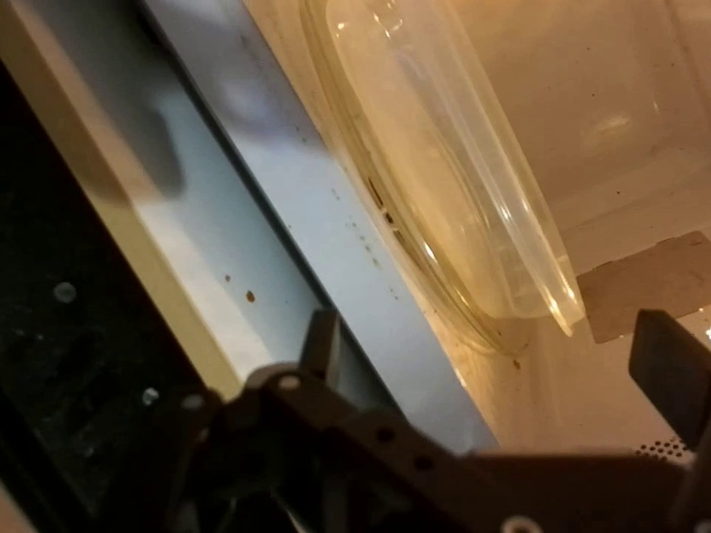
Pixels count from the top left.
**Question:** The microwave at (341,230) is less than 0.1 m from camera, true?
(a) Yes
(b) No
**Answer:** b

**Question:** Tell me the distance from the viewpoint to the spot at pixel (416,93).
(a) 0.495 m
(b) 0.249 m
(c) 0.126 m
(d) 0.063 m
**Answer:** b

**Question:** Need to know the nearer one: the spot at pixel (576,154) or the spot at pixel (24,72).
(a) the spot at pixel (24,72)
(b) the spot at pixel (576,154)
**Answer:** a

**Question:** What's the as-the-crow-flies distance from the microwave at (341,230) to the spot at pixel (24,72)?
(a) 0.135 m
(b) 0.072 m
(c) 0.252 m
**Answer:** a

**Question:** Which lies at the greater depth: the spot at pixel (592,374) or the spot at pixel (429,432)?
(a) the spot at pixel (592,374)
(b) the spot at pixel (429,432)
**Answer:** a

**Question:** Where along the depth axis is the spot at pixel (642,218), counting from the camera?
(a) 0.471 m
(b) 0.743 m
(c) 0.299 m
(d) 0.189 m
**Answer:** a

